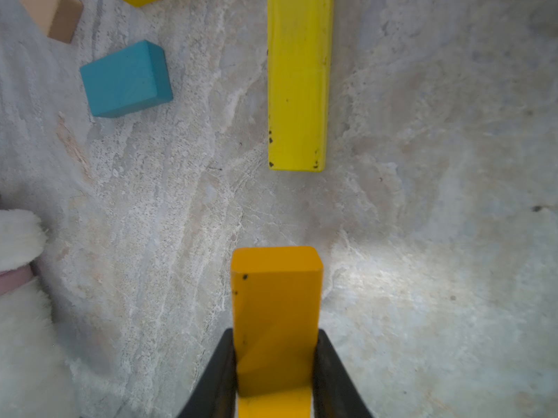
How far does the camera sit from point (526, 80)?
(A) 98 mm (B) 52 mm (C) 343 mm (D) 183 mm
A
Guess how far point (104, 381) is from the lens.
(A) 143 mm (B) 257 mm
B
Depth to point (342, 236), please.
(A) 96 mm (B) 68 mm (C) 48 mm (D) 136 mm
D
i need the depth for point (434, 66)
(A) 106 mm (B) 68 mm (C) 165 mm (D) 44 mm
A
